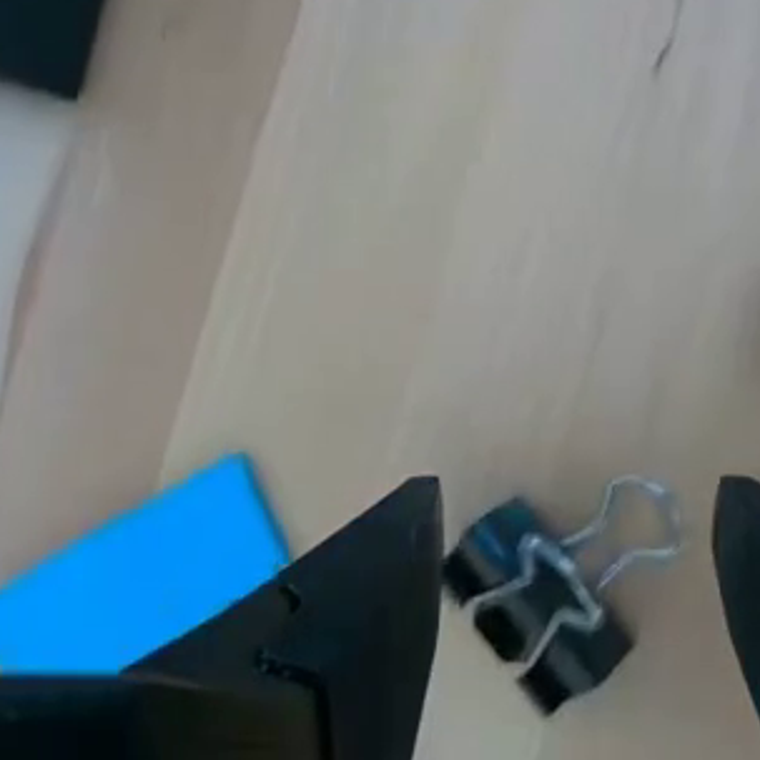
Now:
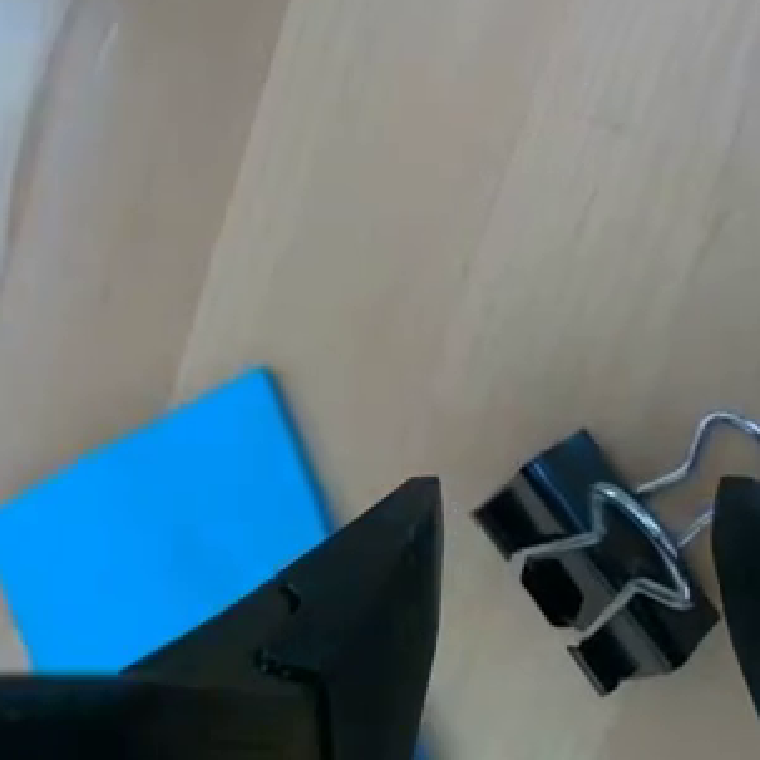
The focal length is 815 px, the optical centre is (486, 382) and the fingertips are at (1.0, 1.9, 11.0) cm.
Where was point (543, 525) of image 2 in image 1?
[487, 576]
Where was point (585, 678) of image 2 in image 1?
[531, 704]
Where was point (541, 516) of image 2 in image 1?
[485, 568]
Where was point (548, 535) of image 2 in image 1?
[491, 584]
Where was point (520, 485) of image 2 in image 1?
[468, 543]
